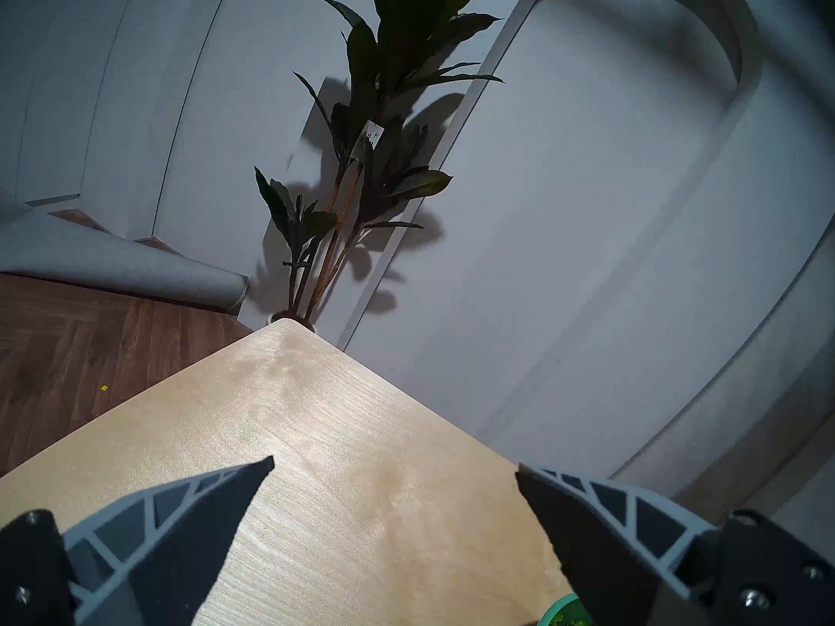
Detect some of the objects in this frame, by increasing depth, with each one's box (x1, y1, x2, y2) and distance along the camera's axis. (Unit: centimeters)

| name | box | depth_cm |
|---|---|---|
| white paper piece | [352, 120, 384, 161] | 112.9 |
| green potted plant | [255, 167, 337, 327] | 120.1 |

